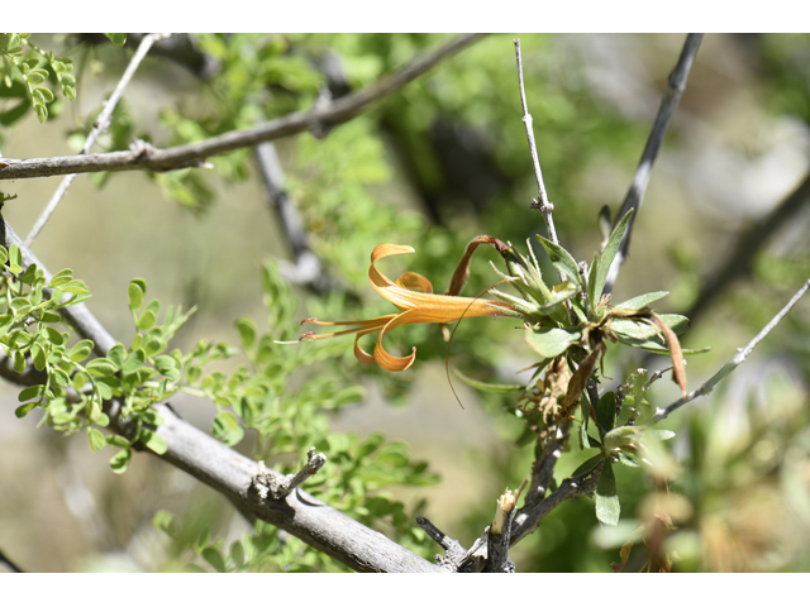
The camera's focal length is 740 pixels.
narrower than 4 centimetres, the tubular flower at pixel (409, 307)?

yes

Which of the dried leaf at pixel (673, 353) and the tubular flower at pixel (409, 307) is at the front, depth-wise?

the dried leaf

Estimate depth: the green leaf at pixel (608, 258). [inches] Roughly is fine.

6 inches

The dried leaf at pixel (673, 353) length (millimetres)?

18 millimetres

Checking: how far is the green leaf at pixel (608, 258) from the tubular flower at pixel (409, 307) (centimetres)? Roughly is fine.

5 centimetres

